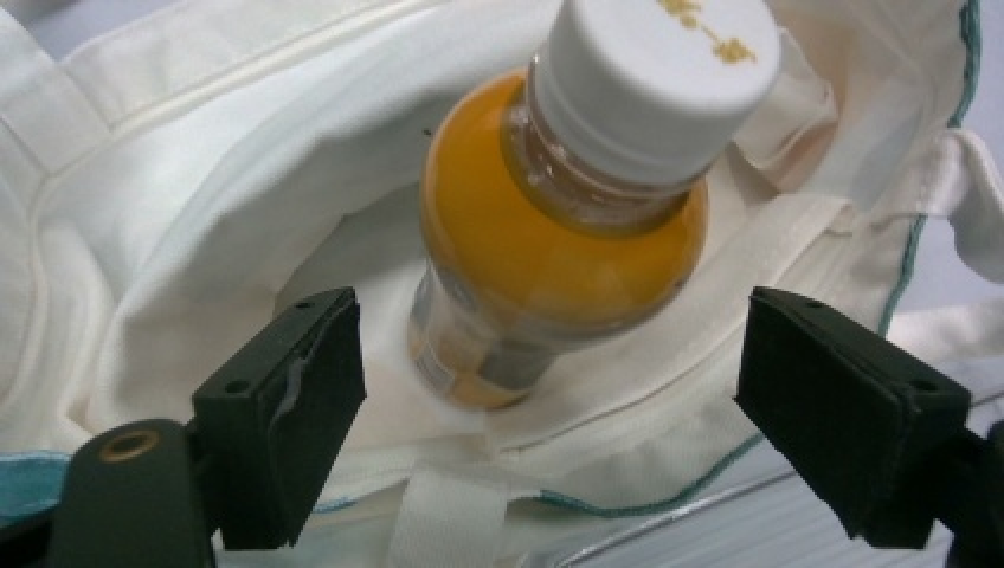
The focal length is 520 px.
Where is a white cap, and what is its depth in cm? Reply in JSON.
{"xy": [657, 69], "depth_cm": 6.2}
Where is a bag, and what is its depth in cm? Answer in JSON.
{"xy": [200, 112], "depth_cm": 19.7}
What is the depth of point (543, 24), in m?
0.161
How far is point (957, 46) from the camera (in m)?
0.149
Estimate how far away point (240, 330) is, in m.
0.179
